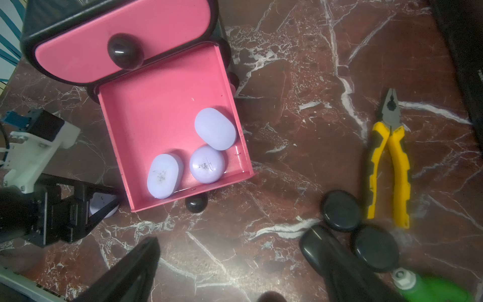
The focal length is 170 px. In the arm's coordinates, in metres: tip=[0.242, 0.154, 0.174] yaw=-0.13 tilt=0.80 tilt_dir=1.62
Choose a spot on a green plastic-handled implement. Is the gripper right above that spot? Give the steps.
Green plastic-handled implement: pixel (428, 288)
Spot straight below the gripper: (257, 223)
Offset right in the image ≈ 0.183 m
Offset up in the image ≈ -0.056 m
Image right, in the arm's axes = (cos(yaw), sin(yaw)) = (cos(-0.13), sin(-0.13)) = (0.992, -0.130)
Image up, in the arm's axes = (-sin(yaw), cos(yaw)) = (0.130, 0.992)
Move = offset right * image right + offset up * image up = 0.183 * (0.992, -0.130) + (-0.056) * (0.130, 0.992) = (0.174, -0.079) m
Target = tip + move = (0.242, 0.154) + (0.174, -0.079) = (0.416, 0.075) m
Distance to move = sqrt(0.174^2 + (-0.079)^2) = 0.191 m
Lined up (within 0.02 m)? 0.191 >= 0.02, so no
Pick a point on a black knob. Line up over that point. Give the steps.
Black knob: pixel (124, 49)
Spot straight below the gripper: (257, 223)
Offset right in the image ≈ -0.109 m
Offset up in the image ≈ 0.150 m
Image right, in the arm's axes = (cos(yaw), sin(yaw)) = (cos(-0.13), sin(-0.13)) = (0.992, -0.130)
Image up, in the arm's axes = (-sin(yaw), cos(yaw)) = (0.130, 0.992)
Move = offset right * image right + offset up * image up = -0.109 * (0.992, -0.130) + 0.150 * (0.130, 0.992) = (-0.089, 0.163) m
Target = tip + move = (0.242, 0.154) + (-0.089, 0.163) = (0.153, 0.317) m
Distance to move = sqrt((-0.089)^2 + 0.163^2) = 0.186 m
Lined up before the move (within 0.02 m)? 0.186 >= 0.02, so no
